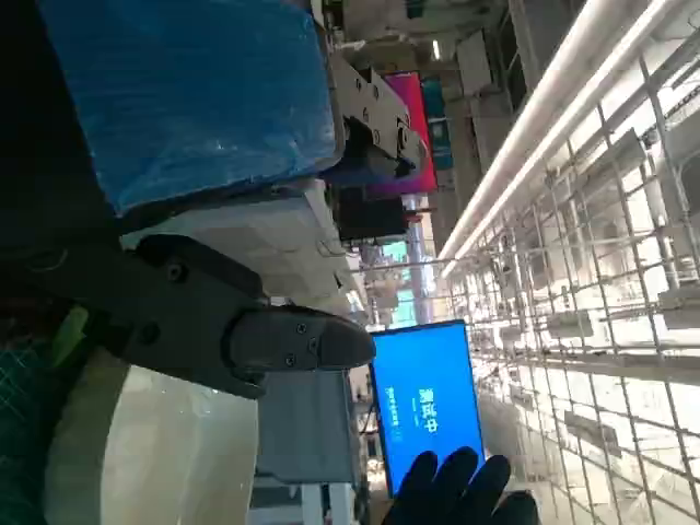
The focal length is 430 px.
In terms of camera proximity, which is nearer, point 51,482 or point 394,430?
point 51,482

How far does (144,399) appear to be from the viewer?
0.35 metres

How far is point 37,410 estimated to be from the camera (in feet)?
0.79

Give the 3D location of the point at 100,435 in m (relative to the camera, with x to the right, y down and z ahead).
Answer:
(-0.138, 0.095, 0.236)

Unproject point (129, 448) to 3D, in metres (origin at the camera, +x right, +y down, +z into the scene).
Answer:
(-0.166, 0.139, 0.322)

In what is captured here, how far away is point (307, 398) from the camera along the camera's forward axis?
1.08m

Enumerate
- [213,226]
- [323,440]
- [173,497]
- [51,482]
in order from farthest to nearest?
[213,226]
[323,440]
[173,497]
[51,482]

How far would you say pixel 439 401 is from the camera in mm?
1329

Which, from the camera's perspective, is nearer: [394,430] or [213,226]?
[394,430]

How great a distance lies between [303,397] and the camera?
3.555ft

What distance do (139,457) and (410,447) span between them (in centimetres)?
112.0

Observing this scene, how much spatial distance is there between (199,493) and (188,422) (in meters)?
0.07

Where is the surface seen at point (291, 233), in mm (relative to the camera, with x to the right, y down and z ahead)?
(-284, -159, 2144)

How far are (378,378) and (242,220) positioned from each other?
94.3 centimetres

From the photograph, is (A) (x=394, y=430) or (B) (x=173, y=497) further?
(A) (x=394, y=430)

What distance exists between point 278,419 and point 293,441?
6.7 cm

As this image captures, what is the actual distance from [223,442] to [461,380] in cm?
102.3

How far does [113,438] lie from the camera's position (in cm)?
30.2

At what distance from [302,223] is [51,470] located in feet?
6.03

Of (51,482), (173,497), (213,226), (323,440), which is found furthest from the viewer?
(213,226)

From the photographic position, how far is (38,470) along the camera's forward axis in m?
0.24

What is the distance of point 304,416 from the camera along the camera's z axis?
1.07 metres

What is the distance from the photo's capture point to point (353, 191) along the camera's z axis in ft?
8.21
